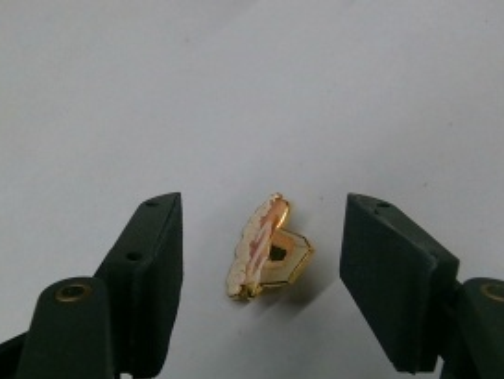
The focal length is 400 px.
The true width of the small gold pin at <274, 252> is 29 millimeters.
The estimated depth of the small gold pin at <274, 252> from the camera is 129 millimeters.
